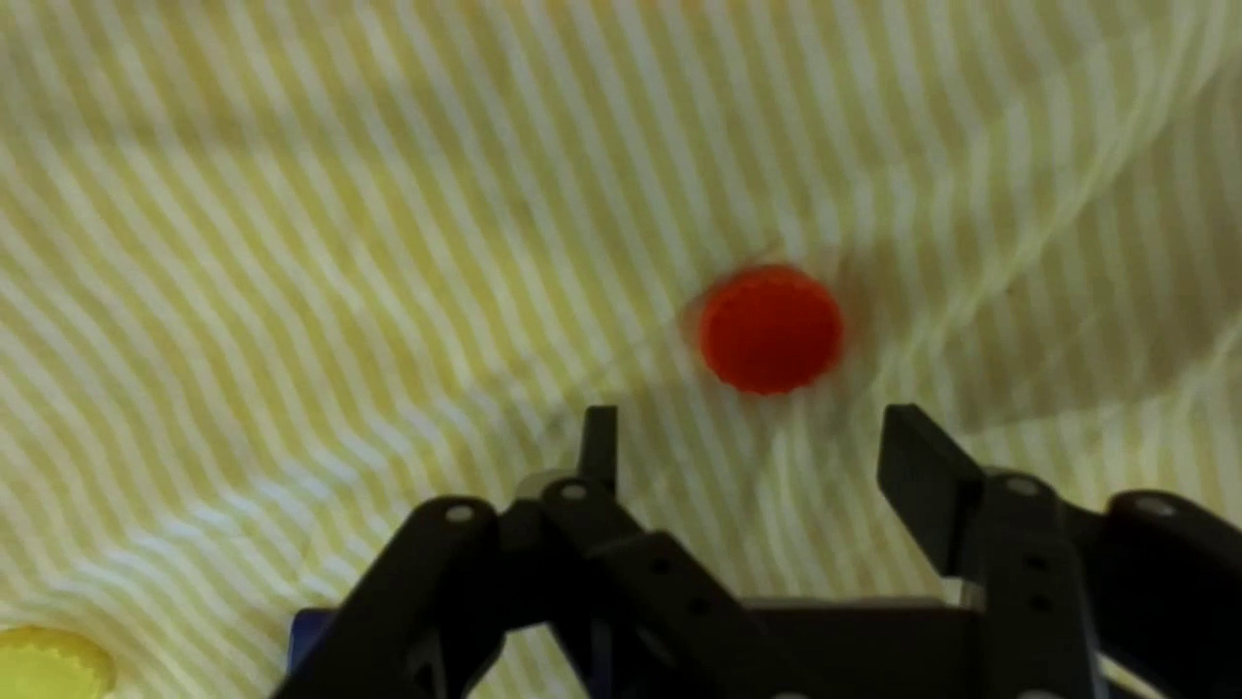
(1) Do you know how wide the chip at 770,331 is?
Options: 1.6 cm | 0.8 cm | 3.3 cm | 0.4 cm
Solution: 3.3 cm
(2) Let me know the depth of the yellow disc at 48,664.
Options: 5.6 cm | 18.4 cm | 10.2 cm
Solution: 18.4 cm
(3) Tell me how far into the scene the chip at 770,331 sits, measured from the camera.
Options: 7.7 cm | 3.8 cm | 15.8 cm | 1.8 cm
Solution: 15.8 cm
